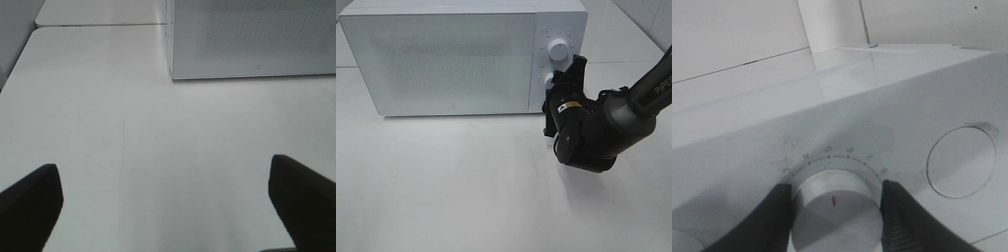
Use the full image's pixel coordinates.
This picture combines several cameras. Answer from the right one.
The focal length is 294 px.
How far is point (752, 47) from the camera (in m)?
0.86
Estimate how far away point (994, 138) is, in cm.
13.7
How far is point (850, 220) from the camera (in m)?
0.11
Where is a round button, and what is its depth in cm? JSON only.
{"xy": [960, 163], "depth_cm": 13.7}
